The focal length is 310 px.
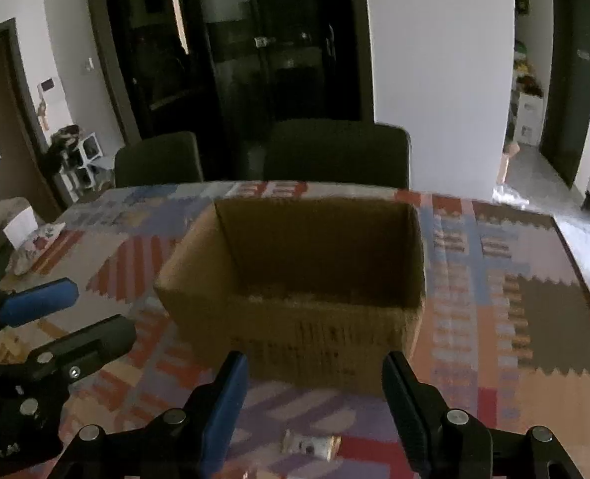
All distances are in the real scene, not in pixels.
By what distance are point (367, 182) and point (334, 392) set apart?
0.496 meters

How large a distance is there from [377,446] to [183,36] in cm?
196.0

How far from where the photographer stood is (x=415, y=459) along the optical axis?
0.204ft

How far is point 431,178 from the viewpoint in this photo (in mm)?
1349

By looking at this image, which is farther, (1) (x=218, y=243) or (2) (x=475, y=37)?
(2) (x=475, y=37)

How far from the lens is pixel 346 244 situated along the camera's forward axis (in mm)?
350

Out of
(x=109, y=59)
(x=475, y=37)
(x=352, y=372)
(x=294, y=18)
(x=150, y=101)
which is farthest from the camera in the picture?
(x=150, y=101)

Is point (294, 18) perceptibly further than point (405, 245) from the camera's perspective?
Yes

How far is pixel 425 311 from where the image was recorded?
0.368 metres

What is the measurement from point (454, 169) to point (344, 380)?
1.304 metres

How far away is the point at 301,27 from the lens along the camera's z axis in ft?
3.841

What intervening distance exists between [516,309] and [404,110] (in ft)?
3.582

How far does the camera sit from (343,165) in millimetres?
698

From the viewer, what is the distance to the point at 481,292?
37.5cm

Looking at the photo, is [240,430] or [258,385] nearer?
[240,430]

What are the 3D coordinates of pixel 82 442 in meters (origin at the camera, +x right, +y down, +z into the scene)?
(-0.059, 0.051, 0.054)

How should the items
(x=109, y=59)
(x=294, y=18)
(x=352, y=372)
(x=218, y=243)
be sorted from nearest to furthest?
(x=352, y=372)
(x=218, y=243)
(x=294, y=18)
(x=109, y=59)

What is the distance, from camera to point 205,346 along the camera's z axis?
0.303 meters

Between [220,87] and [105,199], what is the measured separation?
3.081ft

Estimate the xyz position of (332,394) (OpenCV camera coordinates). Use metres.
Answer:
(0.040, 0.169, 0.302)

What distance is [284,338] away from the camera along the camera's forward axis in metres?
0.247

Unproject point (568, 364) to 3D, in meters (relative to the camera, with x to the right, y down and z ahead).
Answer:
(0.353, 0.149, 0.250)

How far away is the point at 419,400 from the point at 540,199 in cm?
252.0
